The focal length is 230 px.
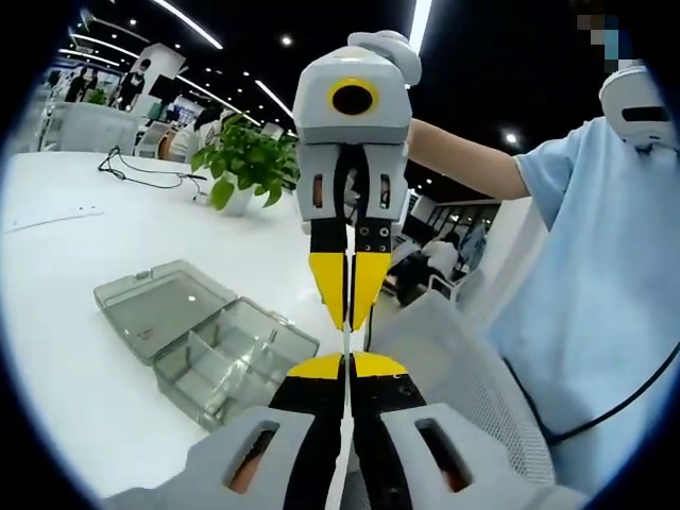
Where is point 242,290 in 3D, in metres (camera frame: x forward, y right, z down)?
(0.360, -0.179, 0.064)

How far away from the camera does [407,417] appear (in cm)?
5.3

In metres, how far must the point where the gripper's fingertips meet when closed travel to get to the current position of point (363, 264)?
0.055

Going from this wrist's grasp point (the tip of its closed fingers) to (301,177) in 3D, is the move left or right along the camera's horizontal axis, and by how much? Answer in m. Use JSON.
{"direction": "left", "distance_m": 0.034}

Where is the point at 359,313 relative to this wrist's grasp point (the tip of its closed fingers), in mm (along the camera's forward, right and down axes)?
(12, 5, -24)

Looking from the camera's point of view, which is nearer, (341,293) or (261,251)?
(341,293)

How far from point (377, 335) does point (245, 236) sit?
1.423ft

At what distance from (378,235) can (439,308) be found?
0.273m

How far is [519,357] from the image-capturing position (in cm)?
18.5

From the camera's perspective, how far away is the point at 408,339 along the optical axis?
0.342 m

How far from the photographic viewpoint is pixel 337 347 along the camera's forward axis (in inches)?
13.85

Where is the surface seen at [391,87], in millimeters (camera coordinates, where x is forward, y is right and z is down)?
(101, 27, -96)

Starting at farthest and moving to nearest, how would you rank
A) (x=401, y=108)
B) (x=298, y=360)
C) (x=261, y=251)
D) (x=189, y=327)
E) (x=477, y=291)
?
(x=477, y=291), (x=261, y=251), (x=298, y=360), (x=189, y=327), (x=401, y=108)

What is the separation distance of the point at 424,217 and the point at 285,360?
20.358 ft

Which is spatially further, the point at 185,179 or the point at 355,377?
the point at 185,179

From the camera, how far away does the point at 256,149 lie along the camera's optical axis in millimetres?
585

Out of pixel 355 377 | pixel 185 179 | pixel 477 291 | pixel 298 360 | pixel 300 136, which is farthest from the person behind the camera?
pixel 477 291

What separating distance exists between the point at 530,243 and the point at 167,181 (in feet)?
8.953

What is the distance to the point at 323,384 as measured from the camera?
7.7 cm

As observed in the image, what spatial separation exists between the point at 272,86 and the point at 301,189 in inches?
220.32

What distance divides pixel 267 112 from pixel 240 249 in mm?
5944

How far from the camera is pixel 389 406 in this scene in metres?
0.061

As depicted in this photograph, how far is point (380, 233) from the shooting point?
0.446 feet

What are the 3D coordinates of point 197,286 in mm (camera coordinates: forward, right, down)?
(260, -205, 45)

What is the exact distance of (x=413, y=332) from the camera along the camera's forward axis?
0.348 metres

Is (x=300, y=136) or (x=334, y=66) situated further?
(x=300, y=136)

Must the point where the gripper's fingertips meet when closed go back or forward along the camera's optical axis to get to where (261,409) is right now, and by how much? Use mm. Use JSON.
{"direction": "back", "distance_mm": 60}
